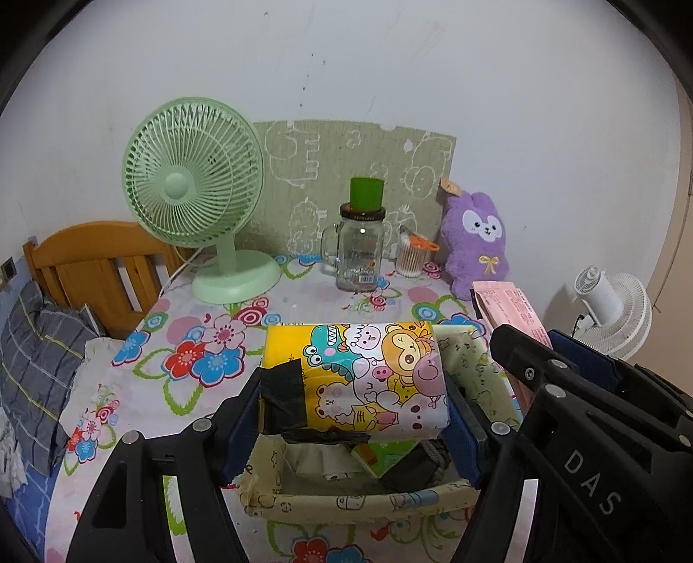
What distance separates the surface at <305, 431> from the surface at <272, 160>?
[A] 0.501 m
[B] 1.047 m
[A] 0.501 m
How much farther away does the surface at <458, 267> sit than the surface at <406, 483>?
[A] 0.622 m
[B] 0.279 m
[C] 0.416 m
[B] 0.279 m
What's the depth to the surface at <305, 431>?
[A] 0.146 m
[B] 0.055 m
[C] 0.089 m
[C] 0.089 m
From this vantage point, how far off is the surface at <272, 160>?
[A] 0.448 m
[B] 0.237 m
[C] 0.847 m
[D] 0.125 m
[A] 0.448 m
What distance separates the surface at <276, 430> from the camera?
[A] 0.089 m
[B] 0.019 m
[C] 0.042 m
[A] 0.089 m
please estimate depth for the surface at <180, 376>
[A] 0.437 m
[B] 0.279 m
[B] 0.279 m
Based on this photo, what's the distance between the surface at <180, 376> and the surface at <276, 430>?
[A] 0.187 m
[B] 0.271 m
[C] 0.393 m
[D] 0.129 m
[B] 0.271 m
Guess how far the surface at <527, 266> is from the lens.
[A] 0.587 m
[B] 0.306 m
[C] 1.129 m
[A] 0.587 m
